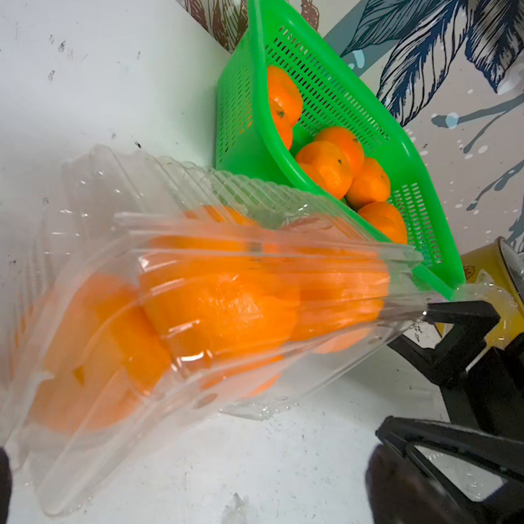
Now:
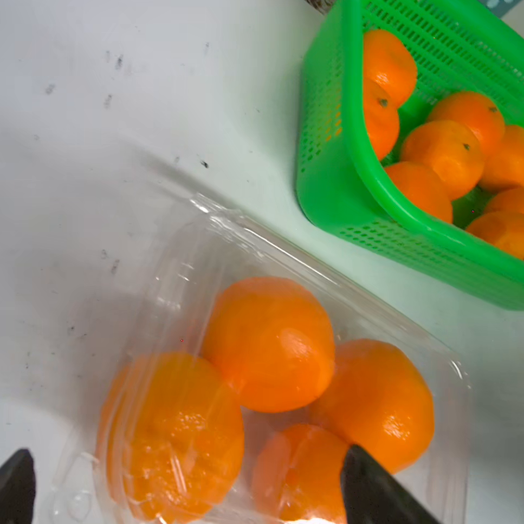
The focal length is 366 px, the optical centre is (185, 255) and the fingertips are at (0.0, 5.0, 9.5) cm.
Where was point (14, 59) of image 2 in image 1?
out of view
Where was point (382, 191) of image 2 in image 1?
[286, 162]
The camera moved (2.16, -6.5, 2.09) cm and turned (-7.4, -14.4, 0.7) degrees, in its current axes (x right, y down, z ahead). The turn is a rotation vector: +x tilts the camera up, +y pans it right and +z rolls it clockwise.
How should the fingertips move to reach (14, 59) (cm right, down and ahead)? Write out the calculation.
Match in image 1: out of view, so can't triangulate
Depth by eye ≈ 24.7 cm
Right of the camera ≈ -11.5 cm
Down from the camera ≈ -12.4 cm
From the fingertips = (right, down, depth) − fingertips = (-11.5, -12.4, 24.7) − (0.0, 5.0, 9.5) = (-11.5, -17.4, 15.2) cm
Between the fingers? no
